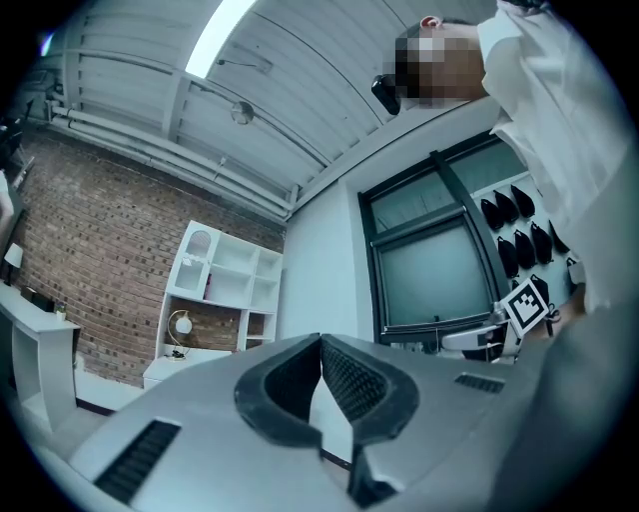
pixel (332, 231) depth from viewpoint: 1.5 m.
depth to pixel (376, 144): 1.3 m.
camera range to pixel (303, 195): 2.0 m.
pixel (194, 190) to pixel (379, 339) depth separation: 0.4 m.
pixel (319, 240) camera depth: 1.6 m.
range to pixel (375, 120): 1.2 m.
